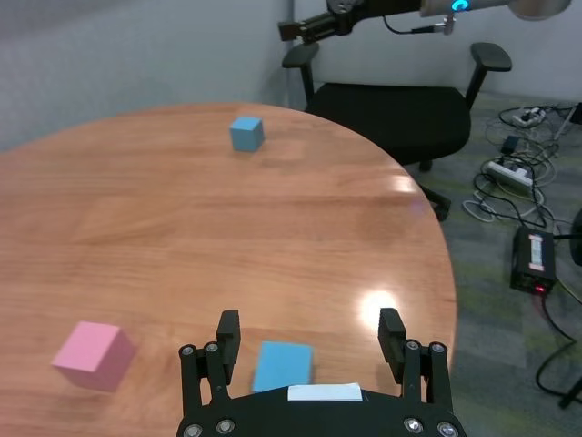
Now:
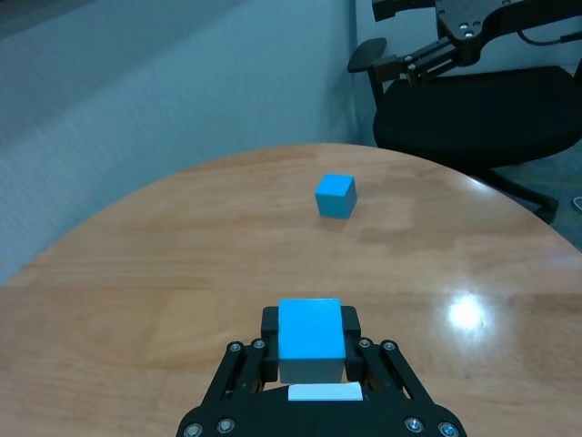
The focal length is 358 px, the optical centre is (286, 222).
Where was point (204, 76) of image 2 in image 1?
[144, 41]
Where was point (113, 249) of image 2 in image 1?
[44, 168]
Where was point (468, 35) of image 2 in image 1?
[342, 10]
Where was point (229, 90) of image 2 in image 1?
[168, 59]
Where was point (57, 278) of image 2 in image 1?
out of view
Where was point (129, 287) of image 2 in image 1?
[59, 194]
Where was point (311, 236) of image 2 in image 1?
[224, 162]
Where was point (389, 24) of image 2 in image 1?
hidden
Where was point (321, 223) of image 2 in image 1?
[233, 154]
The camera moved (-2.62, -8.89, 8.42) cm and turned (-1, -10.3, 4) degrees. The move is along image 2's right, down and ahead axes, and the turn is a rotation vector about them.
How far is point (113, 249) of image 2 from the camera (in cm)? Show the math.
In image 1: (44, 168)
Lens distortion: small
Corrected for the turn = (44, 168) rotated by (1, 10.3, -4) degrees = (125, 180)
Parallax in y = 180 − 249 = -69 px
Pixels from centre = 180 − 222 = -42 px
Depth = (focal length × move down − pixels from centre × move ahead) ÷ parallax = (358 × (-8.89) − (-42) × 8.42) ÷ (-69) = (-3182.62 − (-353.64)) ÷ (-69) = -2828.98 ÷ (-69) = 41.0 cm
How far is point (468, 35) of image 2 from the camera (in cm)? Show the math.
In image 1: (342, 10)
Lens distortion: small
Corrected for the turn = (342, 10) rotated by (1, 10.3, -4) degrees = (395, -14)
Parallax in x = 395 − 468 = -73 px
Pixels from centre = 395 − 286 = 109 px
Depth = (focal length × move right − pixels from centre × move ahead) ÷ parallax = (358 × (-2.62) − 109 × 8.42) ÷ (-73) = (-937.96 − 917.78) ÷ (-73) = -1855.74 ÷ (-73) = 25.4 cm
